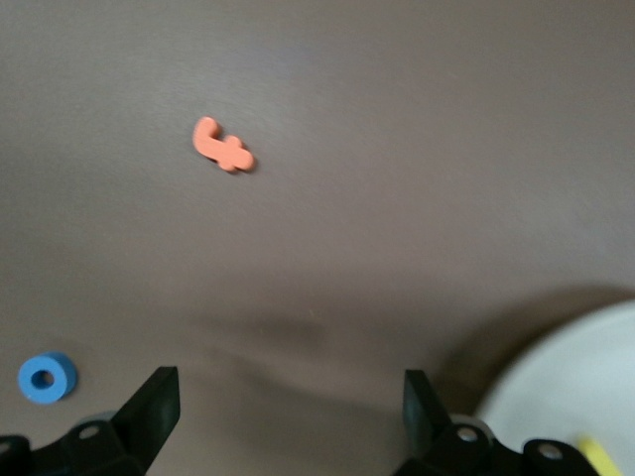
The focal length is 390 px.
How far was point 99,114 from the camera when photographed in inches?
7.57

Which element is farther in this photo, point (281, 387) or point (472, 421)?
point (281, 387)

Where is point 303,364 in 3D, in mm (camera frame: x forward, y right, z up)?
(201, -9, -66)

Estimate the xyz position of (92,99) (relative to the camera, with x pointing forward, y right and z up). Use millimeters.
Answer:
(192, -115, 71)

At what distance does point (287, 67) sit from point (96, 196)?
0.384 feet

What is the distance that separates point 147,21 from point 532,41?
0.19 meters

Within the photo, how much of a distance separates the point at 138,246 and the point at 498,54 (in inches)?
8.13

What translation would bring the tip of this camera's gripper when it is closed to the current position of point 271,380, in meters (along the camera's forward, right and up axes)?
(0.038, -0.015, -0.015)

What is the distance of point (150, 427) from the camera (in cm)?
12.4

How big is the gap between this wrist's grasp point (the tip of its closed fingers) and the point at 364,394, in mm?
56

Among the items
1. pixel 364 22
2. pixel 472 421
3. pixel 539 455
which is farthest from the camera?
pixel 364 22

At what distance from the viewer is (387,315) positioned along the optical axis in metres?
0.20

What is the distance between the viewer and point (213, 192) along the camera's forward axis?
7.68 inches

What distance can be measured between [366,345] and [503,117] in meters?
0.14

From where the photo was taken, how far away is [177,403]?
0.15 m

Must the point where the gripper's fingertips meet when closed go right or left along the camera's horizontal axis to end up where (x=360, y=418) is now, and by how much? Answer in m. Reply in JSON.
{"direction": "right", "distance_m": 0.032}

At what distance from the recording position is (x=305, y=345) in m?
0.20

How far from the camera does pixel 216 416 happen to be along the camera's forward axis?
204 mm

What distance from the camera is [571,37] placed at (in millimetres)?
189

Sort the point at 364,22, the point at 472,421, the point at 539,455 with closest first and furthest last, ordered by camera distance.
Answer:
the point at 539,455
the point at 472,421
the point at 364,22

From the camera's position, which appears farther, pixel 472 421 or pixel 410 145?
pixel 410 145

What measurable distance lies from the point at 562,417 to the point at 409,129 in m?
0.17

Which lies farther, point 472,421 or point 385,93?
point 385,93

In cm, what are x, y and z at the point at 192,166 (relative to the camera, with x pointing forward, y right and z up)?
(19.4, -6.4, 3.7)

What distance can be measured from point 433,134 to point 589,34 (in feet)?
0.30

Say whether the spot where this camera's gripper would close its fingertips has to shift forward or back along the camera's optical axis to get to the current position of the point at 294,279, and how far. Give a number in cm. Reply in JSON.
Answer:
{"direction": "forward", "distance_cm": 3.4}

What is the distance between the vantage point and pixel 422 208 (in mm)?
195
